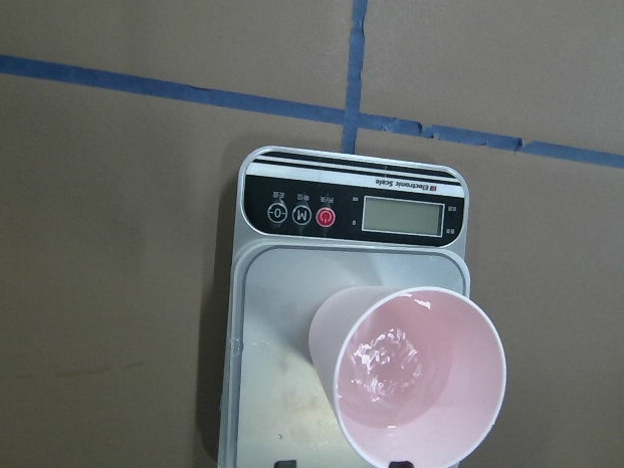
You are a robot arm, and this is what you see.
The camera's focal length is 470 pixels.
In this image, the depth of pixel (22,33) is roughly 26.1 cm.
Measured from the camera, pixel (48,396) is 26.9 cm away.
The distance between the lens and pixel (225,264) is 29.1 cm.
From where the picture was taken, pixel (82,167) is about 27.0 cm away.
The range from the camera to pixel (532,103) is 33.6 cm.
